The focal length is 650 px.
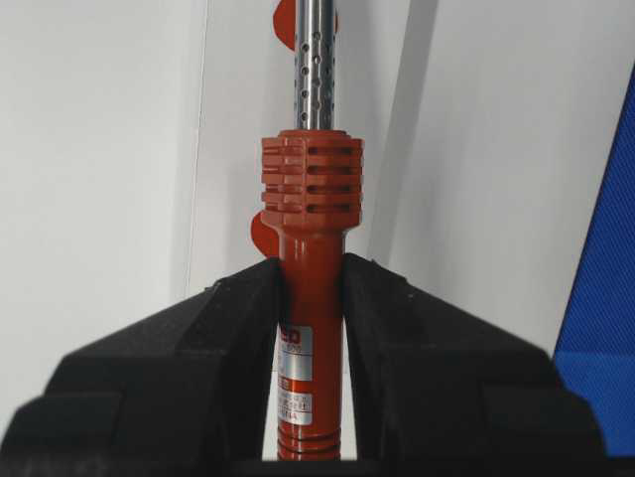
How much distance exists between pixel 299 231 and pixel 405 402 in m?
0.080

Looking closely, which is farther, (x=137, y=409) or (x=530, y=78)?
(x=530, y=78)

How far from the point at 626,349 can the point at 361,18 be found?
170 millimetres

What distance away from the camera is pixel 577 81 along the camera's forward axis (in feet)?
0.706

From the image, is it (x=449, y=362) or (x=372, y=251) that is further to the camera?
(x=372, y=251)

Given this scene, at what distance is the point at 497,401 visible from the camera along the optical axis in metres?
0.077

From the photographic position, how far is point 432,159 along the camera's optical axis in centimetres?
21.7

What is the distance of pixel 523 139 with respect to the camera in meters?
0.219

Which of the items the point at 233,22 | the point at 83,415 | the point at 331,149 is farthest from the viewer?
the point at 233,22

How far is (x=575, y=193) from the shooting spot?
0.229 m

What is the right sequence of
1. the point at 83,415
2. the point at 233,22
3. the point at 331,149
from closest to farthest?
1. the point at 83,415
2. the point at 331,149
3. the point at 233,22

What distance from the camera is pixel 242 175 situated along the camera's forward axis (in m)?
0.204

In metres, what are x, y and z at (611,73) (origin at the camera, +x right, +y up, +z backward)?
(0.100, 0.059, -0.216)

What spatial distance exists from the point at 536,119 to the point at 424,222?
5.1cm

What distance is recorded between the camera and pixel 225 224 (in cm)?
20.8

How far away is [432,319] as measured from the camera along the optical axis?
101 mm

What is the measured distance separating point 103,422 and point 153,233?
14.5 centimetres

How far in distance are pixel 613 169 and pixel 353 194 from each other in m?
0.126

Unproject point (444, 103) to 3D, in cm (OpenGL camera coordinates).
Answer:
(4.3, 4.7, -21.1)

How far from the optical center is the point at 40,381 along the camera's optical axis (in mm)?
224

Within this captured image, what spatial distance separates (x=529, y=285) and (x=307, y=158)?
0.425 feet

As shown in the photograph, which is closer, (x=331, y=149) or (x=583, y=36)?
(x=331, y=149)

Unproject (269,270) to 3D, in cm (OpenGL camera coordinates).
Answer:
(-1.0, -0.5, -14.3)
